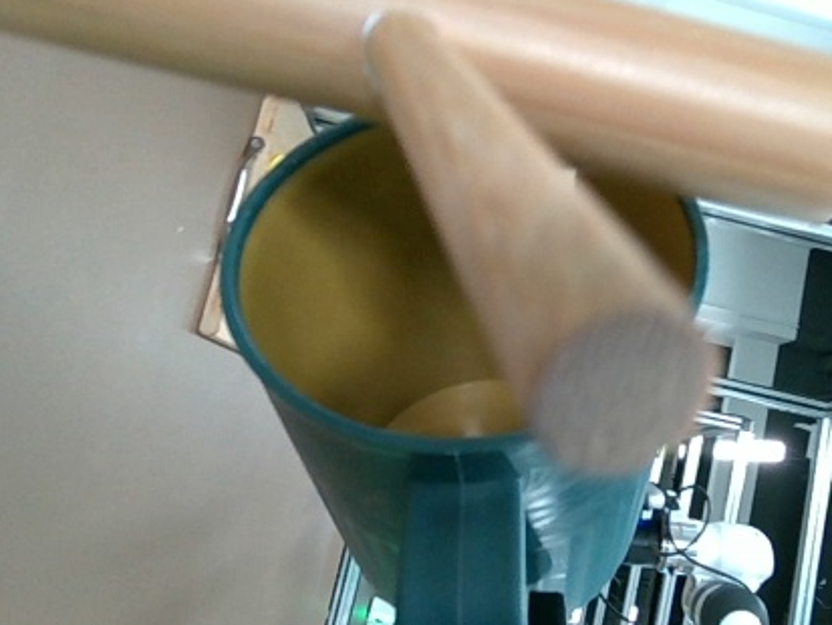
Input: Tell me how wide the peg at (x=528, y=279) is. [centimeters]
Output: 1.6 centimeters.
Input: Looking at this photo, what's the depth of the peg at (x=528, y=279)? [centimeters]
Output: 7.1 centimeters.
